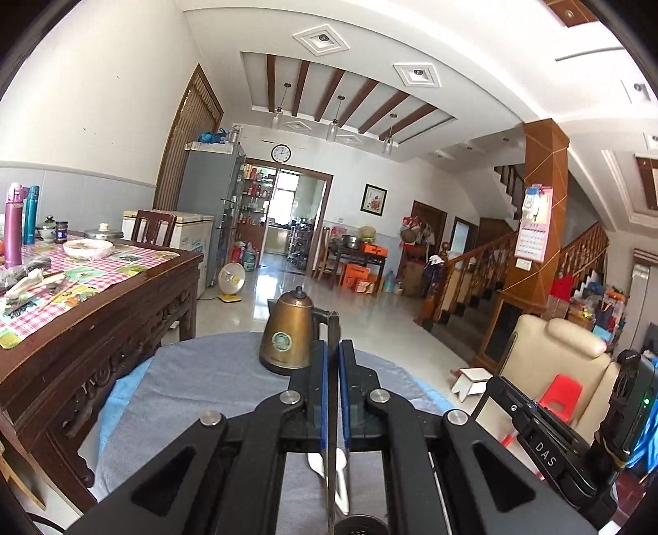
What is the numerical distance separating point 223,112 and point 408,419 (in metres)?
4.54

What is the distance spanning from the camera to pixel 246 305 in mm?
2661

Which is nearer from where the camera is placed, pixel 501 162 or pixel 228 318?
pixel 228 318

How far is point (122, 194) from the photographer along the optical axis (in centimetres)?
140.7

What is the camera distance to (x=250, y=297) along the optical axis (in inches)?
116.28

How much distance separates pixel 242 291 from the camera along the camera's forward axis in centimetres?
309.1

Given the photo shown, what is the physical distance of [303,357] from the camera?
0.66m

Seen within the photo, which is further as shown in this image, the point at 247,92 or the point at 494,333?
the point at 247,92

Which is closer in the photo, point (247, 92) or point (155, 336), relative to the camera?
point (155, 336)

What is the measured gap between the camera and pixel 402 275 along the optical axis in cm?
519.8

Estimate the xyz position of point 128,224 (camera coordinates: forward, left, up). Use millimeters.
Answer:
(1336, 1420, 411)

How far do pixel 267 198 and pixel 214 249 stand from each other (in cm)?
212.8

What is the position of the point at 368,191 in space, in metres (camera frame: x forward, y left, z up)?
(4.802, -0.807, 1.833)

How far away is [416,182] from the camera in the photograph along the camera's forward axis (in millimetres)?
4925

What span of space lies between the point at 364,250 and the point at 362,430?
4317mm

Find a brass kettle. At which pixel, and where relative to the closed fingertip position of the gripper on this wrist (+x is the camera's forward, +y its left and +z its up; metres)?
[286, 342], offset (0.503, 0.108, -0.119)

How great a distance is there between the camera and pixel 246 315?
7.877 ft

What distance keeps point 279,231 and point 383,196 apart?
2.24 m

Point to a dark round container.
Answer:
(360, 527)

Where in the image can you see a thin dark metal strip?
(332, 412)
